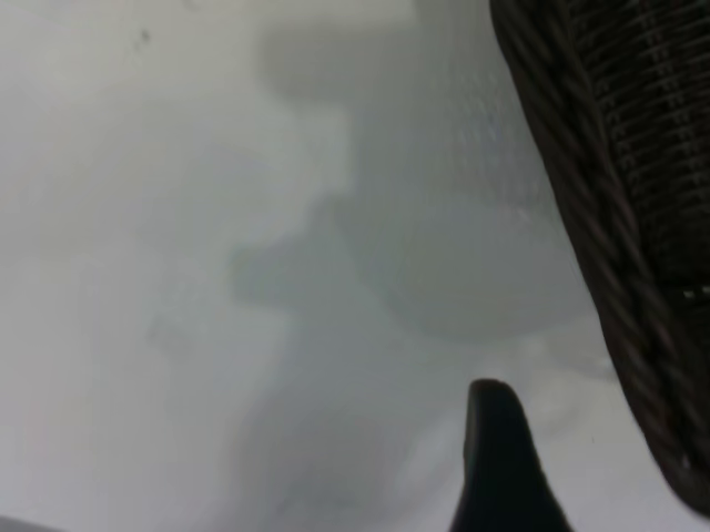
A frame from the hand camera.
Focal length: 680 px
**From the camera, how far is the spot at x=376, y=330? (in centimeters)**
27.2cm.

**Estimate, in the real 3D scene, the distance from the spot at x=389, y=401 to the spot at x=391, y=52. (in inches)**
5.4in.

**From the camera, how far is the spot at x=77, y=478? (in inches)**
11.4in.

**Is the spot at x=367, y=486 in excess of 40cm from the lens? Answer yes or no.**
No.

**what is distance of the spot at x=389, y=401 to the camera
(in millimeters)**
277mm.

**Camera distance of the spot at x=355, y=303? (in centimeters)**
27.0cm.

